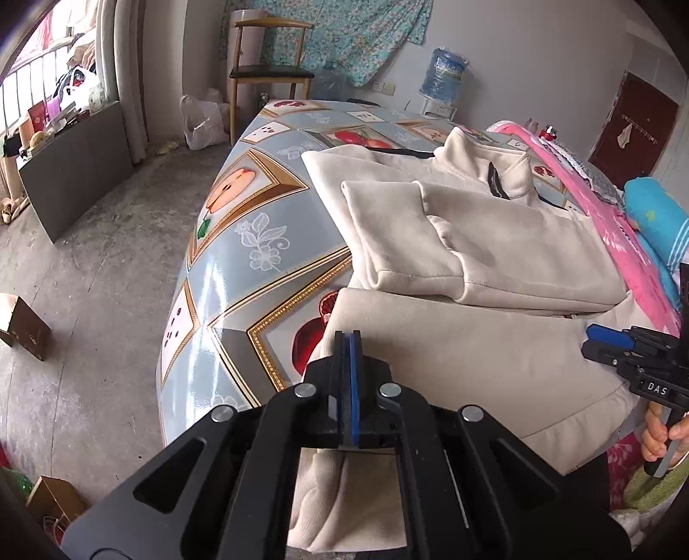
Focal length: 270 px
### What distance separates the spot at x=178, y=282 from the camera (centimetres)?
roughly 20.0 centimetres

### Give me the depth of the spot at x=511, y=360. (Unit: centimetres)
roughly 14.2 centimetres

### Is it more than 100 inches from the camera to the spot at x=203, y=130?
nope

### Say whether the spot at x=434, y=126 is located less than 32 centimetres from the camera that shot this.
nope

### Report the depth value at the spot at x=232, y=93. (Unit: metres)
roughly 0.924 metres

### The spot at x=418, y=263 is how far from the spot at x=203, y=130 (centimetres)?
roughly 138.4 centimetres

